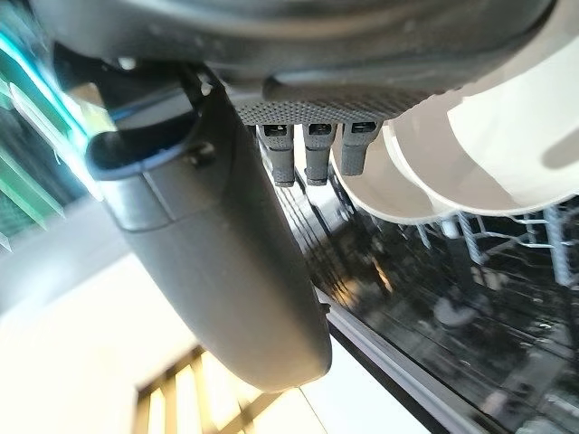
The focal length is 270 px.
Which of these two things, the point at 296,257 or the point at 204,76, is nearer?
the point at 204,76

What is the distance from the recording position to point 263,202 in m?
0.067

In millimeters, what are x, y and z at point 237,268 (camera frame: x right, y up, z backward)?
(-12, -10, -65)

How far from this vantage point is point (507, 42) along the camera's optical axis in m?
0.052

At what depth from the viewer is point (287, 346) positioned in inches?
3.26

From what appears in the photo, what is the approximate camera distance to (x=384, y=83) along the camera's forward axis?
0.201 feet

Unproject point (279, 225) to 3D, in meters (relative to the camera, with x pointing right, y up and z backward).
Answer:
(-0.003, 0.000, -0.073)

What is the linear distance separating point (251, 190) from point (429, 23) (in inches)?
1.78

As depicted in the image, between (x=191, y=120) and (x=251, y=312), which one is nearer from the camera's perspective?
(x=191, y=120)

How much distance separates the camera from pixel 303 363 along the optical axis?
9.1 centimetres

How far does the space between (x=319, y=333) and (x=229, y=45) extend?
0.275 feet

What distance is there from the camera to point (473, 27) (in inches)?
1.96

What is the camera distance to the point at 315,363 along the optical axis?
9.5 centimetres

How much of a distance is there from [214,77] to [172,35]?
0.45 inches

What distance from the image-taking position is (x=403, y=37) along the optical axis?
0.049 meters

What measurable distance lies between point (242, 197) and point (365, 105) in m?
0.045

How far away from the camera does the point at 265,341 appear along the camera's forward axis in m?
0.079

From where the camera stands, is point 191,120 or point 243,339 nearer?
point 191,120

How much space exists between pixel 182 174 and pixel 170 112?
0.011 meters

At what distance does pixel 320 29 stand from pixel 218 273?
0.173 ft

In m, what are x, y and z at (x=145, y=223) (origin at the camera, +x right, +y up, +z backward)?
(-0.030, 0.001, -0.057)
